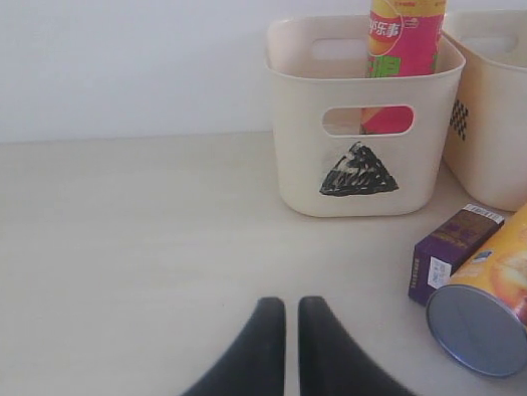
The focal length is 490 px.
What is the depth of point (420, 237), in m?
0.465
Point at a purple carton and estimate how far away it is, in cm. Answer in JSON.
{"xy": [450, 250], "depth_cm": 36.1}
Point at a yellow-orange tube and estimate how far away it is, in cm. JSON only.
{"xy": [521, 280], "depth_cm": 31.4}
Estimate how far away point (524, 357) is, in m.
0.307
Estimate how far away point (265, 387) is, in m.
0.074
